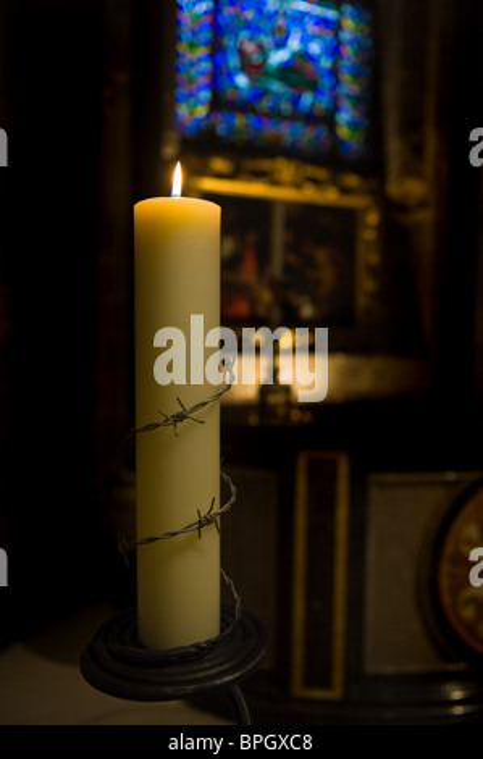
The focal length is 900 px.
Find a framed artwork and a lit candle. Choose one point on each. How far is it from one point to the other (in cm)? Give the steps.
Framed artwork: at (296, 257), depth ≈ 239.0 cm
Lit candle: at (193, 448), depth ≈ 81.6 cm
Offset in the image plane ≈ 43.2 cm
Depth offset = 239.0 - 81.6 = 157.4 cm
Straight-line distance = √(offset in the image plane² + depth offset²) = √(43.2² + 157.4²) = 163.2 cm
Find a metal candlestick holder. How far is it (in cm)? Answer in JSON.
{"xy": [178, 664], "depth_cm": 81.0}
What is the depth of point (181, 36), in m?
2.23
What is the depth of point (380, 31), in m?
2.49
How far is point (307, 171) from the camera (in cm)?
241.1
